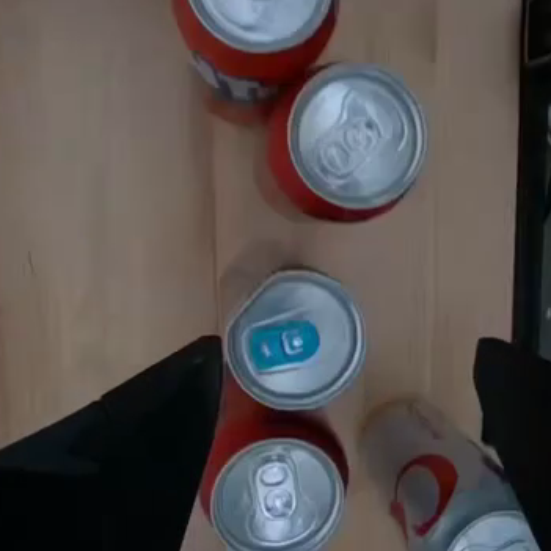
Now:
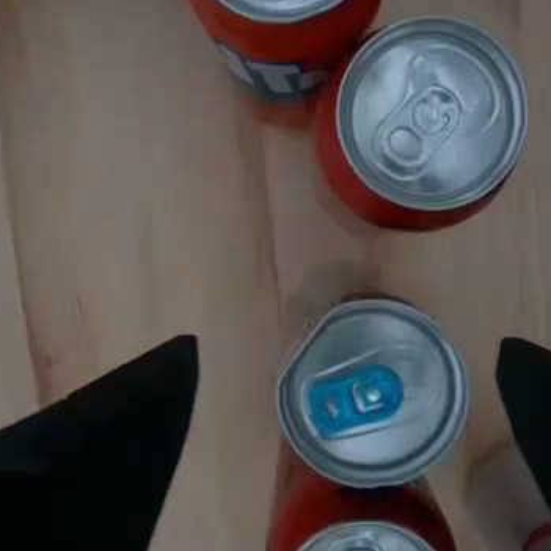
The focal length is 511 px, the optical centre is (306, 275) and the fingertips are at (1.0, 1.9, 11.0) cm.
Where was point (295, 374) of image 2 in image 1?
[240, 322]
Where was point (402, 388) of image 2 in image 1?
[319, 339]
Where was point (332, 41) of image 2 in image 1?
[287, 69]
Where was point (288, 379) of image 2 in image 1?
[235, 325]
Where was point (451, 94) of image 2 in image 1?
[373, 124]
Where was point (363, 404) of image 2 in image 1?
[289, 348]
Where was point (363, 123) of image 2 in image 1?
[307, 137]
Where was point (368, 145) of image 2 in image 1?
[309, 154]
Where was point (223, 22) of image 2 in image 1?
[203, 41]
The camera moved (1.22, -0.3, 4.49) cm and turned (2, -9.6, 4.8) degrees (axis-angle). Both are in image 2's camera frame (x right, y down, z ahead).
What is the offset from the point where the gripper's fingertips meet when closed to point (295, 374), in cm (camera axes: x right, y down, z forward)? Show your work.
In image 1: (240, 322)
Lens distortion: small
Without the rotation = (240, 322) rotated by (-2, 9.6, -4.8) degrees = (331, 341)
Parallax in x = 331 - 295 = 36 px
Pixels from centre = 331 - 306 = 25 px
Depth = (focal length * move right - pixels from centre * move ahead) / parallax = (511 * 1.22 - 25 * 4.49) / 36 = (623.42 - 112.25) / 36 = 511.17 / 36 = 14.2 cm
Right of the camera = (x - centre x) * depth / focal length = (295 - 306) * 14.2 / 511 = -0.3 cm
Down from the camera = (y - centre y) * depth / focal length = (374 - 275) * 14.2 / 511 = 2.8 cm
Offset = (right, down, depth) - fingertips = (-0.3, 2.8, 14.2) - (1.0, 1.9, 11.0) = (-1.3, 0.9, 3.2) cm
Between the fingers? no
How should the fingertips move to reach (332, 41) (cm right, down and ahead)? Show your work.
In image 1: (287, 69)
Lens distortion: small
Without the rotation = (287, 69) rotated by (-2, 9.6, -4.8) degrees = (356, 87)
Parallax in y = 87 - 41 = 46 px
Pixels from centre = 87 - 275 = -188 px
Depth = (focal length * move down - pixels from centre * move ahead) / parallax = (511 * (-0.3) - (-188) * 4.49) / 46 = (-153.3 - (-844.12)) / 46 = 690.82 / 46 = 15.0 cm
Right of the camera = (x - centre x) * depth / focal length = (332 - 306) * 15.0 / 511 = 0.8 cm
Down from the camera = (y - centre y) * depth / focal length = (41 - 275) * 15.0 / 511 = -6.9 cm
Offset = (right, down, depth) - fingertips = (0.8, -6.9, 15.0) - (1.0, 1.9, 11.0) = (-0.2, -8.8, 4.0) cm
Between the fingers? no
